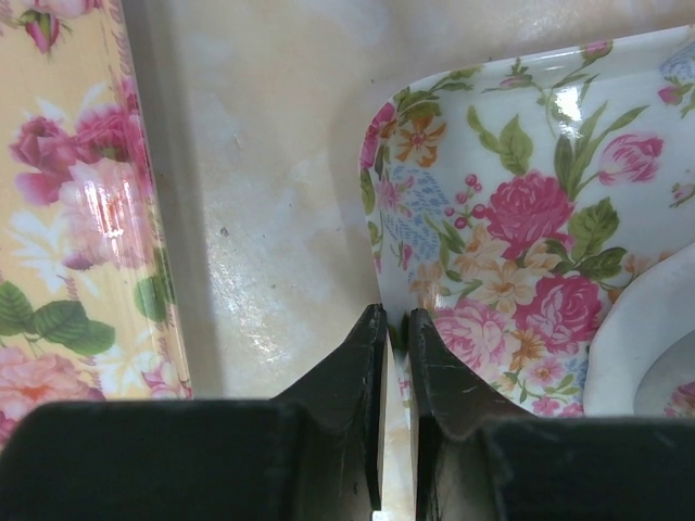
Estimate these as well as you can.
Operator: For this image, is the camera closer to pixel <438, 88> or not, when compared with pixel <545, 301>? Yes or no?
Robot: Yes.
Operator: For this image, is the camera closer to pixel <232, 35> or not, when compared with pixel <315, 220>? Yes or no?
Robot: Yes.
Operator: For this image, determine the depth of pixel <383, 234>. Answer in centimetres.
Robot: Somewhere near 14.1 centimetres.
